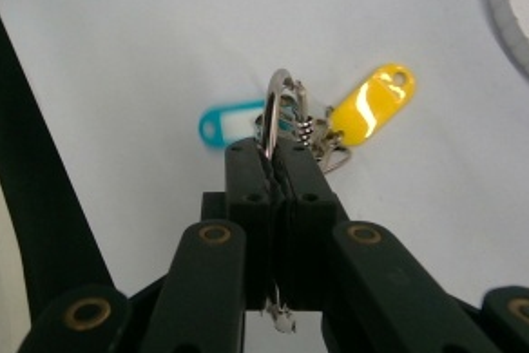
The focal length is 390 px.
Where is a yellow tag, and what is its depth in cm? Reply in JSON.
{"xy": [379, 98], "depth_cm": 19.2}
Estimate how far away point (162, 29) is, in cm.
22.4
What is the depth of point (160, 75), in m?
0.224
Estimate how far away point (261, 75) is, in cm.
21.0
